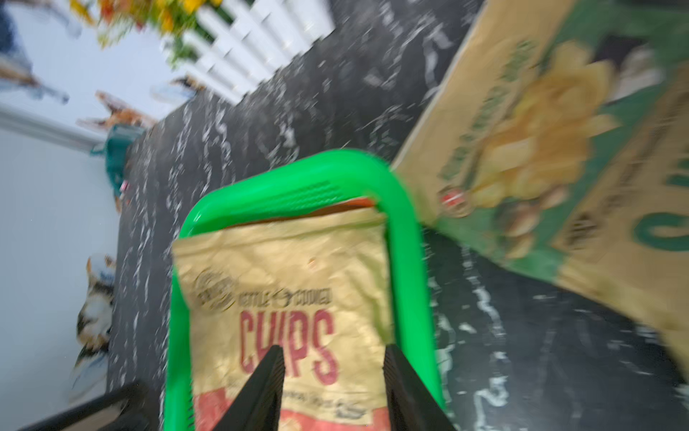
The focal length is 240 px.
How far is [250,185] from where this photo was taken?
24.1 cm

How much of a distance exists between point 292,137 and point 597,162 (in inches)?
12.36

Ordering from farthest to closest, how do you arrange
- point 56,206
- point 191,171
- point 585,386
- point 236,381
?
point 56,206, point 191,171, point 236,381, point 585,386

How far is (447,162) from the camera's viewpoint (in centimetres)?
22.7

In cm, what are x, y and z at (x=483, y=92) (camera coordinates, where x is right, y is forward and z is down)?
(13.9, 22.3, -10.9)

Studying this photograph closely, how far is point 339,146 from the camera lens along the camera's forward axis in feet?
1.011

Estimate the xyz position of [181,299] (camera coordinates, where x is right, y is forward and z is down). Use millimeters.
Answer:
(-179, 282, 88)

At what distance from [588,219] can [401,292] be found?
0.124 metres

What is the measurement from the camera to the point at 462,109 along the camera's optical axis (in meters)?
0.231

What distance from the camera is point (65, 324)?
1.764 feet

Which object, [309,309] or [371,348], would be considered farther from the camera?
[309,309]

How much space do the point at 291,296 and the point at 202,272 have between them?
0.113 metres

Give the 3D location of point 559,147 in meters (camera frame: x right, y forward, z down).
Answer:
(0.171, 0.183, -0.050)

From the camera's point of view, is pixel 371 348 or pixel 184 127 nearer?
pixel 371 348

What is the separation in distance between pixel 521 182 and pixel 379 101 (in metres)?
0.173

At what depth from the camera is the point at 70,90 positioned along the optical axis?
49.6 cm

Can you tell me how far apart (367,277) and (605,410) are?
0.183m

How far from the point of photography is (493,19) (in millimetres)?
218

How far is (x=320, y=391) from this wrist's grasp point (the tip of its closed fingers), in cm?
13.3

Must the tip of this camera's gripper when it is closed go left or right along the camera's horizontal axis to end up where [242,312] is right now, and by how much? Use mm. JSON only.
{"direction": "left", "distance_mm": 95}

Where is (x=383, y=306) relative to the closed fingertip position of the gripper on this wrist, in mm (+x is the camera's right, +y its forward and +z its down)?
(38, 94, 14)

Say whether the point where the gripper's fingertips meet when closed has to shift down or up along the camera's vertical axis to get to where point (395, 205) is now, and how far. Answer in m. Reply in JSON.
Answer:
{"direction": "up", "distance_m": 0.059}

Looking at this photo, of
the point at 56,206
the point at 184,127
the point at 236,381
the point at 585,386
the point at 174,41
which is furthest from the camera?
the point at 56,206

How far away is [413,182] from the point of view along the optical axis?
23.1 centimetres

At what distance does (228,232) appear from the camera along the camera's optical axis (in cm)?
25.6

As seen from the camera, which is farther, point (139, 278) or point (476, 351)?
point (139, 278)

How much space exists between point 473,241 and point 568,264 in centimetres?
5.8
